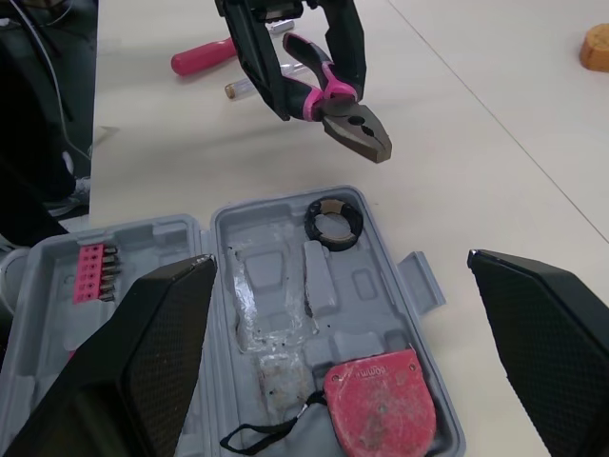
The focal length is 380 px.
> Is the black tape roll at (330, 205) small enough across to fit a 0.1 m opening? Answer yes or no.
Yes
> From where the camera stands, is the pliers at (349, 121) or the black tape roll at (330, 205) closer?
The pliers
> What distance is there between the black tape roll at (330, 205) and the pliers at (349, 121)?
About 0.104 m
